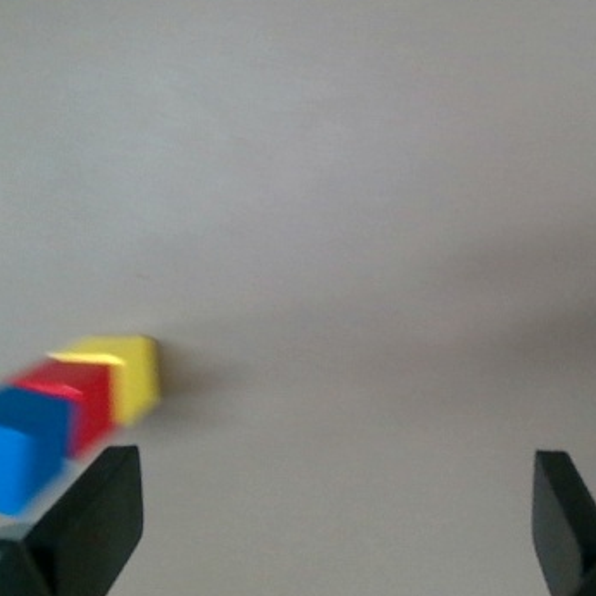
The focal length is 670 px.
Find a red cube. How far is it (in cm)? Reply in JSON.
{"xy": [83, 384], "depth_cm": 40.6}
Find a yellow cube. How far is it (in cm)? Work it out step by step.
Position in the image: (130, 352)
Edge pixels: (91, 336), (156, 402)
Size in the image = sqrt((156 - 91)^2 + (402 - 336)^2) = 93 px
Real size ≈ 6.9 cm
Depth = focal length * real size / size in the image = 670 * 6.9 / 93 = 49.7 cm
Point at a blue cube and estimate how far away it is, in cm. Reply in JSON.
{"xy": [2, 445], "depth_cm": 35.3}
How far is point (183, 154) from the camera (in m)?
0.479
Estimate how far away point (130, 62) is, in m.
0.474
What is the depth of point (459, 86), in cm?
45.9
